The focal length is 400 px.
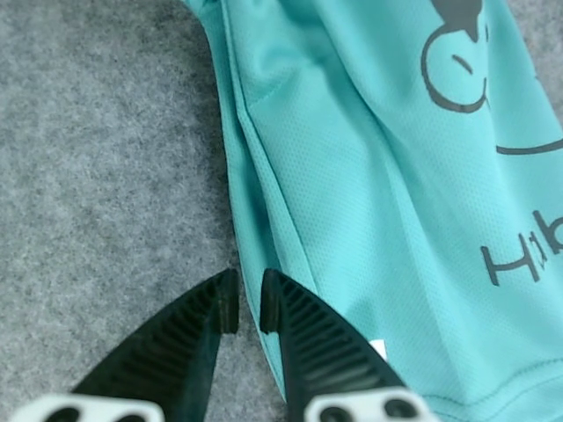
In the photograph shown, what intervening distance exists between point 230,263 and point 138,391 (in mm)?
83

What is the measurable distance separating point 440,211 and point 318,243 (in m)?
0.044

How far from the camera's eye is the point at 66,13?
0.532 feet

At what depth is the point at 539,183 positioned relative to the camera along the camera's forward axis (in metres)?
0.149

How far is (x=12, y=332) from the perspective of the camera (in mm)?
158

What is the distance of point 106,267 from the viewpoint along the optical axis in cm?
16.0

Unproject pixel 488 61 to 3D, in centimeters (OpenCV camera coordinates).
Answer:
(7.9, -5.4, 14.9)

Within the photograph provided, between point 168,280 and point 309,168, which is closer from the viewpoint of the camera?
point 309,168

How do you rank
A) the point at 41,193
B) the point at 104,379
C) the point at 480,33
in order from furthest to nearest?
1. the point at 41,193
2. the point at 480,33
3. the point at 104,379

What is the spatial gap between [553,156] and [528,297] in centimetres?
5.3

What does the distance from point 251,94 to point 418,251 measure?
8.1 centimetres

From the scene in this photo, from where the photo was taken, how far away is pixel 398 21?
0.132m

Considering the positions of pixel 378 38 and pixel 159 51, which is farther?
pixel 159 51

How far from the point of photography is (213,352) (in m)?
0.104

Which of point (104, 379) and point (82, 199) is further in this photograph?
point (82, 199)

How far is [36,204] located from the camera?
15.9 centimetres

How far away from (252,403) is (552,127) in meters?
0.155

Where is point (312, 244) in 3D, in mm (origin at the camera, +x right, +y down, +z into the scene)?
(13, 13, 138)

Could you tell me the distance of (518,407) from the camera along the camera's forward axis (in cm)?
14.6

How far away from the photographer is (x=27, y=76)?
0.161m

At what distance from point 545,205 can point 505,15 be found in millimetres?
73

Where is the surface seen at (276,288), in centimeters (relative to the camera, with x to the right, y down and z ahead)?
(0.0, 2.4, 11.7)

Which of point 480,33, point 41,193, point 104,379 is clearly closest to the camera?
point 104,379
